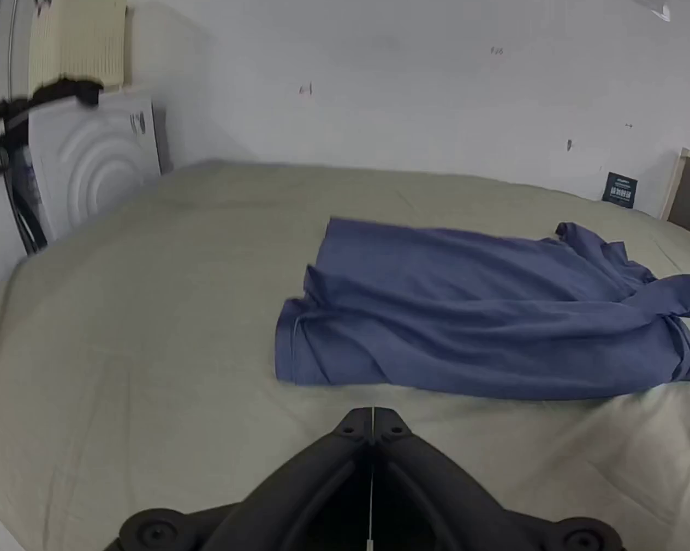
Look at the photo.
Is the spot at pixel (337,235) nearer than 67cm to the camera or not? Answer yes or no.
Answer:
Yes
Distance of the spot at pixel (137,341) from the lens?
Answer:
29.8cm
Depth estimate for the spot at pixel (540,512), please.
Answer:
14.9cm
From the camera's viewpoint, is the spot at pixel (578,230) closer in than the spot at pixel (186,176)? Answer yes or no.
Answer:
Yes
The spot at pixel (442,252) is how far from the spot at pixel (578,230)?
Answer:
31.1cm
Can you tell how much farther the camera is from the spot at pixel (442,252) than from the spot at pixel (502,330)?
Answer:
14.7cm
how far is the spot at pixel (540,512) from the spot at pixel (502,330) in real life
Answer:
18.0cm
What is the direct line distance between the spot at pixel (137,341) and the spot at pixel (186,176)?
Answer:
73.8cm
